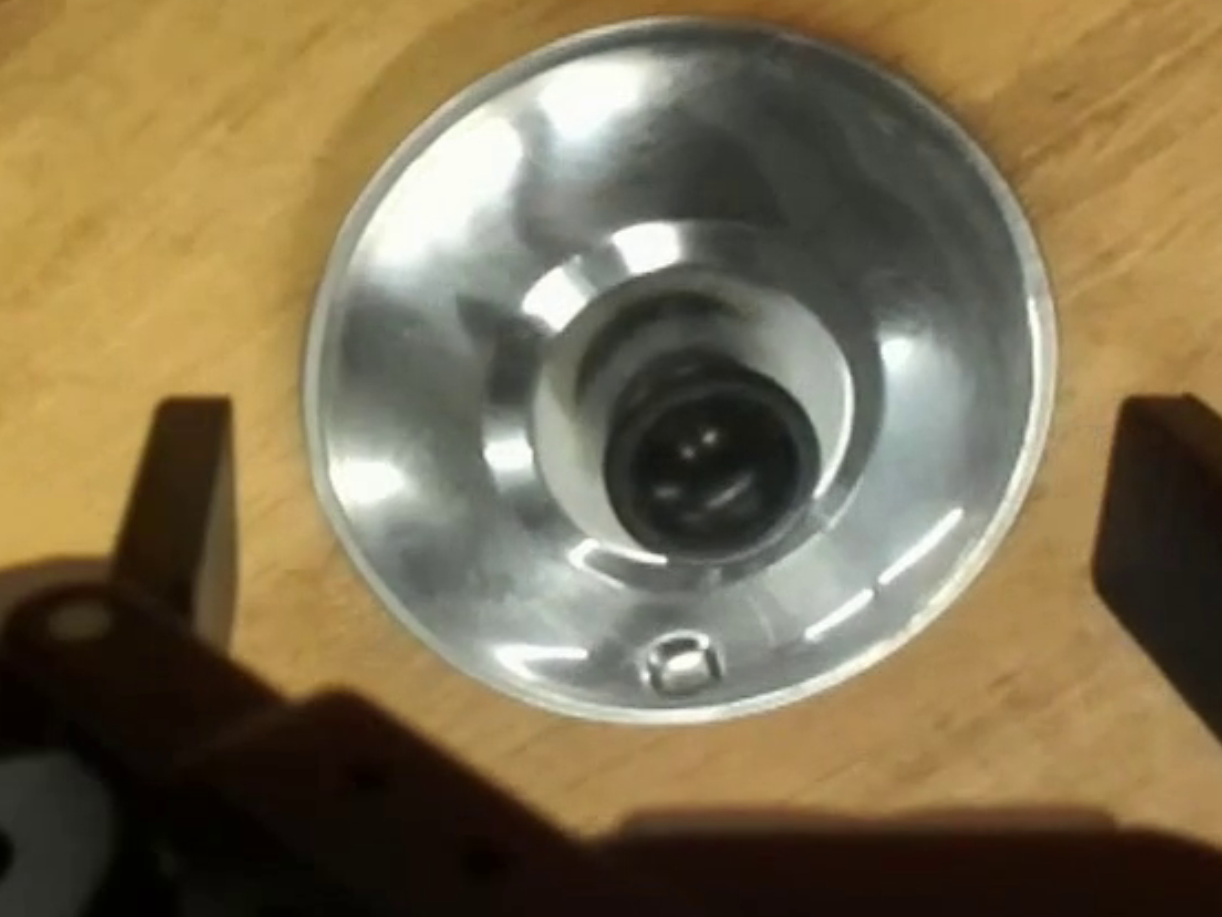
Quick one: depth of the round silver lid? Use cm.
around 19.5 cm
The round silver lid less wide than 5 cm? Reply YES or NO.
NO
